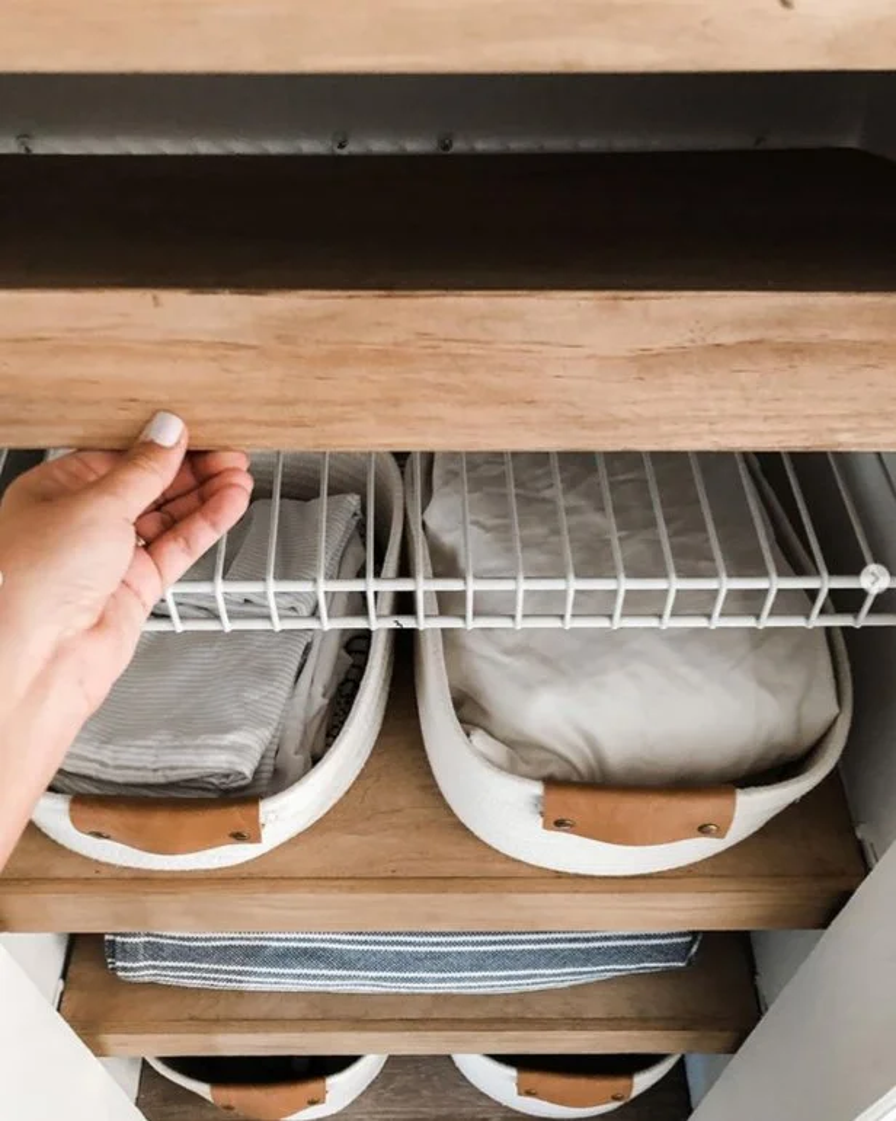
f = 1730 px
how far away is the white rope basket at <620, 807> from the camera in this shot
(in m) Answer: Roughly 1.068 m.
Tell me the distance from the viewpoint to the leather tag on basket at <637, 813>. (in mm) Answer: Roughly 1070 mm.
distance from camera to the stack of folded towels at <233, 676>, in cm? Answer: Roughly 116.4 cm.
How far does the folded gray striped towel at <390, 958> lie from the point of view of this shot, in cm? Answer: Roughly 129.8 cm.
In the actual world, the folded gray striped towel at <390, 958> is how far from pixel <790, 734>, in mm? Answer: Roughly 376 mm.
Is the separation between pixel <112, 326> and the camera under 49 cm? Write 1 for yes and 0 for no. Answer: 0
